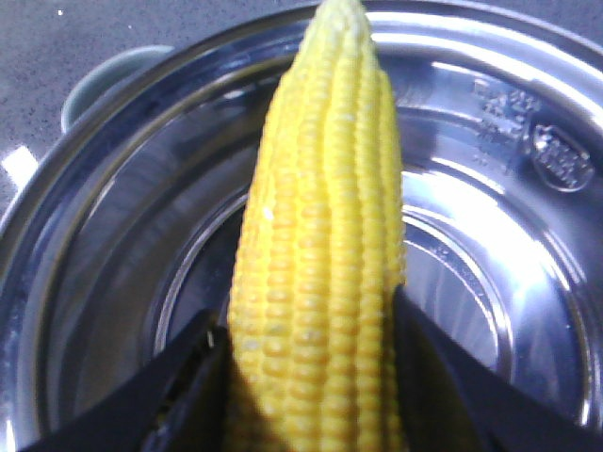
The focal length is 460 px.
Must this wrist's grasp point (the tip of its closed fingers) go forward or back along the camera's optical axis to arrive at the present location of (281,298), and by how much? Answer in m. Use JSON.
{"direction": "back", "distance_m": 0.022}

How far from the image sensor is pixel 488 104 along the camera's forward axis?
184 millimetres

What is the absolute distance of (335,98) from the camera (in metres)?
0.119

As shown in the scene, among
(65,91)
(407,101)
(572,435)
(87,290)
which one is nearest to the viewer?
(572,435)

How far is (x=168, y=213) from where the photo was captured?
0.206 meters

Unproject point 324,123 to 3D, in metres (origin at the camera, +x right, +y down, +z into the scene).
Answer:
(0.006, -0.023, 0.115)

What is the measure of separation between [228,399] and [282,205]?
0.148ft

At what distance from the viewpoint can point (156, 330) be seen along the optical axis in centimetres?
19.9

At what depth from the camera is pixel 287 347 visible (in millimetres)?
90

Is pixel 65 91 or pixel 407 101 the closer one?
pixel 407 101

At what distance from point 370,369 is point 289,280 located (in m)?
0.024

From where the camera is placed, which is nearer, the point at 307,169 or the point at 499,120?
the point at 307,169

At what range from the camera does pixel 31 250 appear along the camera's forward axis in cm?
16.6

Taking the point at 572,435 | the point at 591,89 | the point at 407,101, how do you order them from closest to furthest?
the point at 572,435 < the point at 591,89 < the point at 407,101

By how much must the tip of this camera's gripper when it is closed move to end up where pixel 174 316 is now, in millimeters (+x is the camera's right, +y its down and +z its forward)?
(-58, 13, 89)

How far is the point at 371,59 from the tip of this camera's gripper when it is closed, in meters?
0.078

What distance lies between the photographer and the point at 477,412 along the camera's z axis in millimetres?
65

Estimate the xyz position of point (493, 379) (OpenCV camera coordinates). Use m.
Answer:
(0.030, 0.025, 0.073)

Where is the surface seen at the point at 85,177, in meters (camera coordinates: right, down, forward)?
(-0.082, -0.015, 0.180)

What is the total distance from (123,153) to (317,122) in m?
0.106

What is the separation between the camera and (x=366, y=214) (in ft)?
0.345

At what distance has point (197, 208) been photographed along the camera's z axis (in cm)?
21.5

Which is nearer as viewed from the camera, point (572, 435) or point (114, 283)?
point (572, 435)

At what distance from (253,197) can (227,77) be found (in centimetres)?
10.5

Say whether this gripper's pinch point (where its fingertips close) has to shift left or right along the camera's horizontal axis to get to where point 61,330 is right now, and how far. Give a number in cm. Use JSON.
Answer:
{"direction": "left", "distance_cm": 8.7}

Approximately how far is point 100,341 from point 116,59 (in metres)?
0.131
